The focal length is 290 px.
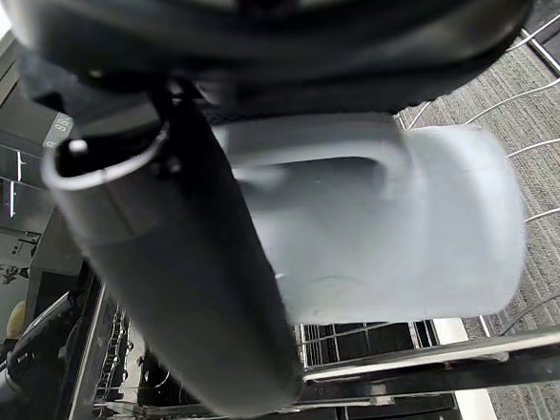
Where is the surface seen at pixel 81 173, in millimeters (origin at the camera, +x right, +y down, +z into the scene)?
(-33, -6, 48)

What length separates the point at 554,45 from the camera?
58.7cm

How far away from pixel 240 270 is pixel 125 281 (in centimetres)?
2.2

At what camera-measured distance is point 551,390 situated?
42.7 cm

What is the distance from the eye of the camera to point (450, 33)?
4.6 centimetres

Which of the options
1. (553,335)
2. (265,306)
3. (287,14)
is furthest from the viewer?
(553,335)

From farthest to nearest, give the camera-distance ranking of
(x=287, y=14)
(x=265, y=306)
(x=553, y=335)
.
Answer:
(x=553, y=335) > (x=265, y=306) > (x=287, y=14)

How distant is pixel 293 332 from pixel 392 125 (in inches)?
2.42

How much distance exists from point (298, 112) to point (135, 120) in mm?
32

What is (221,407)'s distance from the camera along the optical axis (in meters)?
0.072

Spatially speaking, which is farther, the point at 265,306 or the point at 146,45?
the point at 265,306

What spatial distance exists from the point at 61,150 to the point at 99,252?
1.8 centimetres

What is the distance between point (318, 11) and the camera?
42 millimetres

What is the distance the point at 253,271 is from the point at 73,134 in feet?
0.138

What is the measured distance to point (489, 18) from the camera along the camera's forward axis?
0.149ft

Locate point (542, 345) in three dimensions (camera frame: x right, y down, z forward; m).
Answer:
(0.103, 0.053, 0.110)

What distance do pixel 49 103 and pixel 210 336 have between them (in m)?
0.052

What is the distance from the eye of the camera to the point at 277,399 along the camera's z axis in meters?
0.077

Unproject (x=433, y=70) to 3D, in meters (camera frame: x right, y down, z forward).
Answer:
(0.028, -0.025, 0.053)

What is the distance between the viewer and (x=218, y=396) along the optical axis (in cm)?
7.0

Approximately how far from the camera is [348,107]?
62 millimetres

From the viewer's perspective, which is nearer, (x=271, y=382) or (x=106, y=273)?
(x=106, y=273)

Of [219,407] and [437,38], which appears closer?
[437,38]
